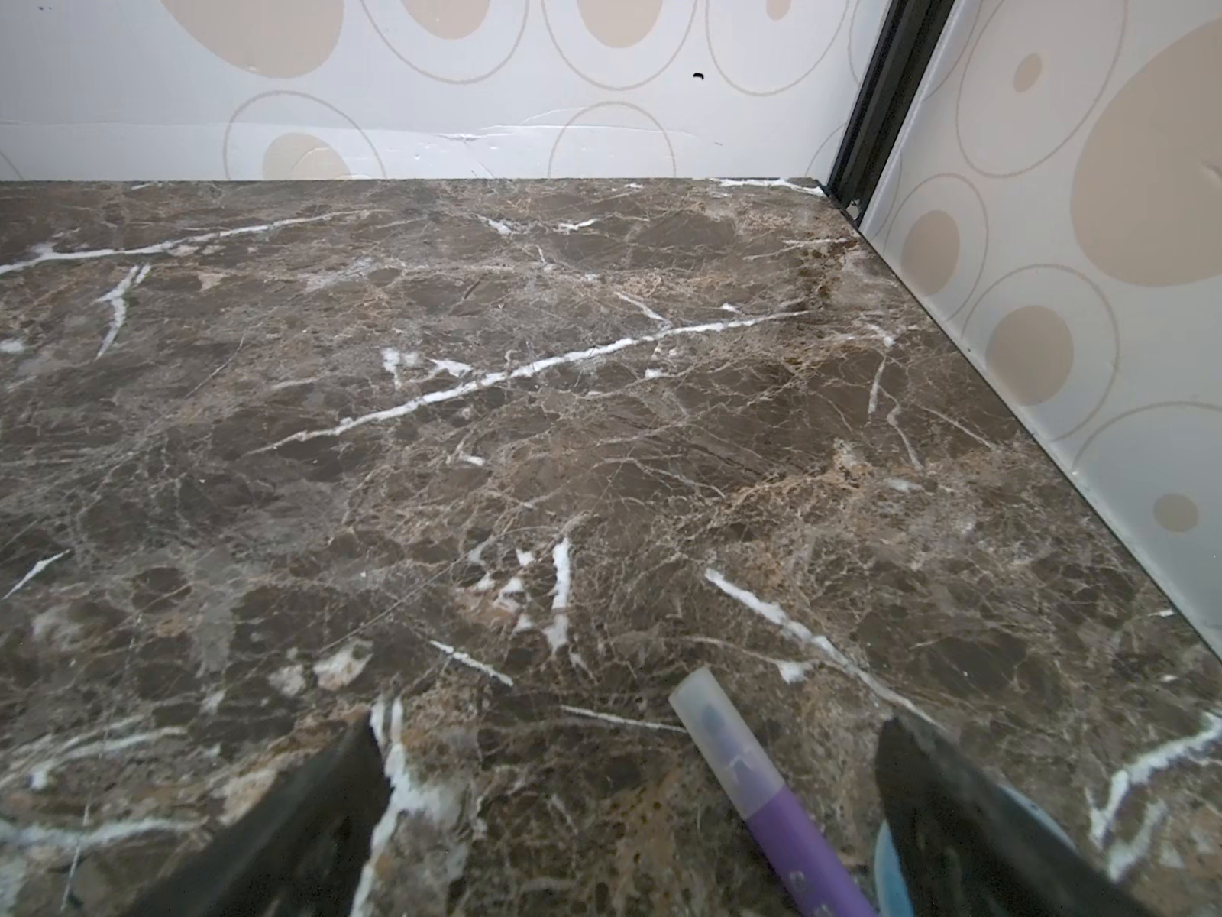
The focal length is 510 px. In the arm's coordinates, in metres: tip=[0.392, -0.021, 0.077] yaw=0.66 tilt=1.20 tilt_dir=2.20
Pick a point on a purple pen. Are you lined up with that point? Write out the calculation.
Purple pen: pixel (820, 886)
Going straight down, the gripper lands at: (616, 814)
Gap right in the picture: about 0.050 m
Gap up in the picture: about -0.015 m
Picture right, in the arm's axes = (cos(yaw), sin(yaw)) = (cos(0.66), sin(0.66)) = (0.790, 0.613)
Picture up, in the arm's axes = (-sin(yaw), cos(yaw)) = (-0.613, 0.790)
Move = gap right * picture right + gap up * picture up = 0.050 * (0.790, 0.613) + (-0.015) * (-0.613, 0.790) = (0.049, 0.019) m
New position = tip + move = (0.392, -0.021) + (0.049, 0.019) = (0.441, -0.002) m
Distance to move = sqrt(0.049^2 + 0.019^2) = 0.053 m
Lined up (within 0.02 m)? 0.053 >= 0.02, so no
